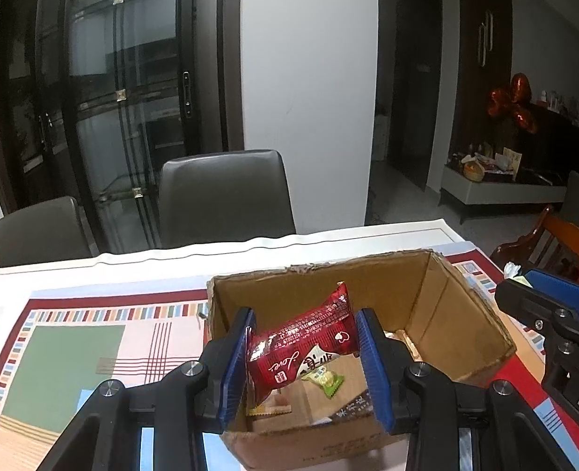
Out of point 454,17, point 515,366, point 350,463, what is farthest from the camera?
point 454,17

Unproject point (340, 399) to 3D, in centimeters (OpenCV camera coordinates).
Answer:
(5.6, 18.3, 28.2)

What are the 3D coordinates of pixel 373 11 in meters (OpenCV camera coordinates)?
(0.347, -0.976, 0.931)

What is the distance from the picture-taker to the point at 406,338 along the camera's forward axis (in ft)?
1.085

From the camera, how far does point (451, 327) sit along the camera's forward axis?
0.254m

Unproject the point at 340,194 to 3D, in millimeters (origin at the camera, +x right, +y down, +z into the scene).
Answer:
(248, -202, 1383)

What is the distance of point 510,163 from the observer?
1937 millimetres

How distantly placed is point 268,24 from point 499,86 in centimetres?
213.1

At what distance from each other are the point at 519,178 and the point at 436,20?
5.389 feet

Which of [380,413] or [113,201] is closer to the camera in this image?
[380,413]

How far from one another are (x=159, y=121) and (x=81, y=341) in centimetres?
112.1

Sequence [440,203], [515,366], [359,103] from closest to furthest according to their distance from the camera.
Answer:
[515,366]
[359,103]
[440,203]

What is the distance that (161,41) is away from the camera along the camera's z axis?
0.977 metres

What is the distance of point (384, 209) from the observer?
227.9 centimetres

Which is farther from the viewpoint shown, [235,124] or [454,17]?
[454,17]

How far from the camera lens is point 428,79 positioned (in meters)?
2.237

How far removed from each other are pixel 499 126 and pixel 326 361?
2.837 meters

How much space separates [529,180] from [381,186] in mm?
1527

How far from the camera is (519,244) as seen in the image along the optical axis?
1.982 feet

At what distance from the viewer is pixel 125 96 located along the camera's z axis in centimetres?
107.5

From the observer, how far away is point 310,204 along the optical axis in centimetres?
138.4

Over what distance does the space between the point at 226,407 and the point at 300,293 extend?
0.208 metres

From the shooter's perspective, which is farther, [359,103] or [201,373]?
[359,103]
